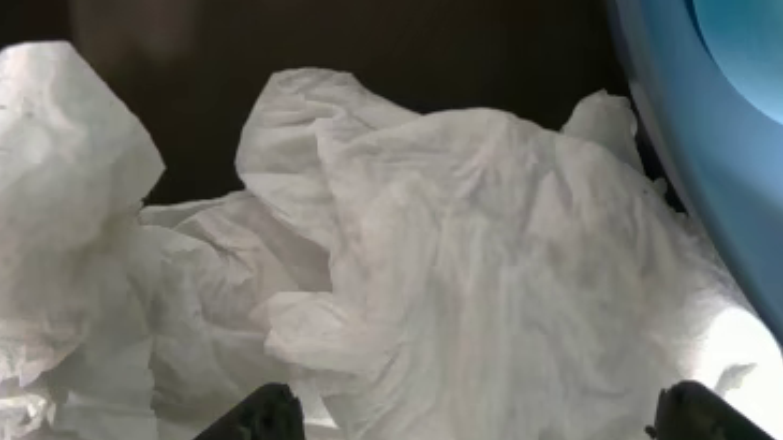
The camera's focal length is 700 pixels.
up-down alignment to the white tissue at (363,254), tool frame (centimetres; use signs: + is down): -1.4
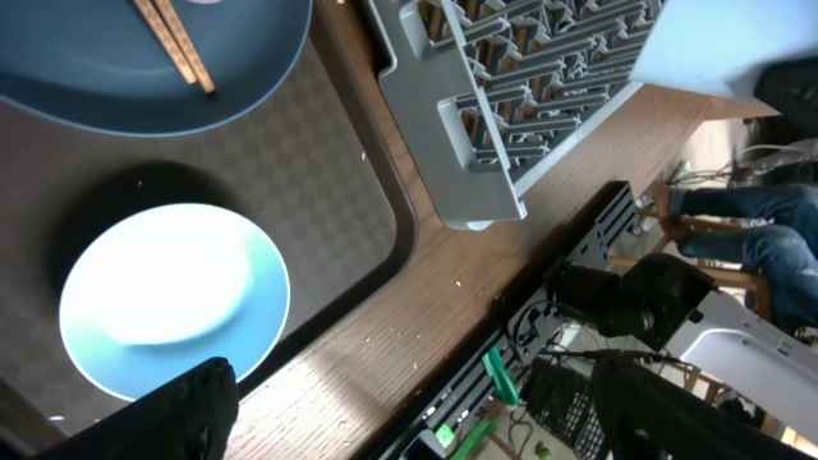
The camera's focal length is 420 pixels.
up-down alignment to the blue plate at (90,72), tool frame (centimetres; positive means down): -5.0
